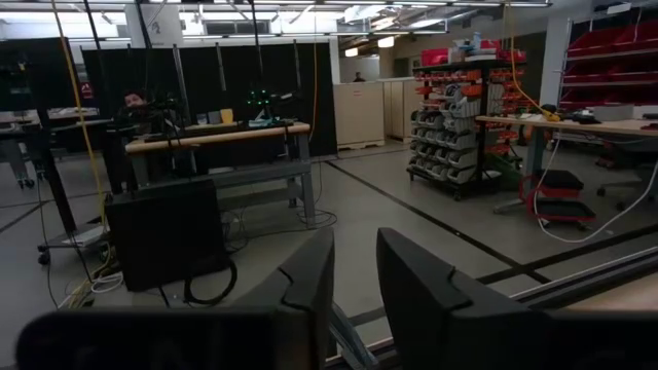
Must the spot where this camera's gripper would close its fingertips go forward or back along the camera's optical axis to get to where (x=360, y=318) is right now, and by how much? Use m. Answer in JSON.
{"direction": "forward", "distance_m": 1.648}

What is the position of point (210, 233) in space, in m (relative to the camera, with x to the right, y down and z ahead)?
(-0.808, 0.306, 2.223)

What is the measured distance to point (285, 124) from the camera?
2756 millimetres

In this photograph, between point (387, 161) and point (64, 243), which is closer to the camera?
point (64, 243)

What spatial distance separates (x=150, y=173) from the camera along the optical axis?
8.397ft

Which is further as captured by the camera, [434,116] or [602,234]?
[434,116]

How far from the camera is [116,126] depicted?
2514 millimetres

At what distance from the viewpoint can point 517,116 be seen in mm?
2889

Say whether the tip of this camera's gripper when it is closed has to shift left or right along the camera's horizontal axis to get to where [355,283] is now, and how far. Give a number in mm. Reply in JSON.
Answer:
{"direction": "right", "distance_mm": 141}

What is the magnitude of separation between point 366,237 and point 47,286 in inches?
85.66

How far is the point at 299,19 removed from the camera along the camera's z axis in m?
5.151

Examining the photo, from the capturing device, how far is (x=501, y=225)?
2.753m

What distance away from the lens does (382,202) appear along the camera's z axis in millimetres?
3390

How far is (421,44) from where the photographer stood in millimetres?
5496

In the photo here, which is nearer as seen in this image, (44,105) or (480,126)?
(44,105)

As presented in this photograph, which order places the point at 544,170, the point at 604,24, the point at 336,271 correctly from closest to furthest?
1. the point at 336,271
2. the point at 544,170
3. the point at 604,24

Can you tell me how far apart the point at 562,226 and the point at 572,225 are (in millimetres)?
87

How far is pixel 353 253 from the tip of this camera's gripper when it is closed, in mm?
2392

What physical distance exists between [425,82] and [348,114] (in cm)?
176.9

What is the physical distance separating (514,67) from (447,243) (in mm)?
2145

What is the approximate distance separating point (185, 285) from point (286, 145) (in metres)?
1.270

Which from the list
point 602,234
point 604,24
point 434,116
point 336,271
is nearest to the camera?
point 336,271

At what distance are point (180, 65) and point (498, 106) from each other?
3537mm

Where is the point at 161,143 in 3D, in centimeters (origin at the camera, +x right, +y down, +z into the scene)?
(-120.2, -31.7, 235.4)

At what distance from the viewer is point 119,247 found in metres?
1.974

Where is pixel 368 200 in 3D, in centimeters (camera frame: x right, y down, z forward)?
(39.0, 13.4, 348.0)

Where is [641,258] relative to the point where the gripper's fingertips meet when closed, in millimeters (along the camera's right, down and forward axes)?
(383, 70, 309)
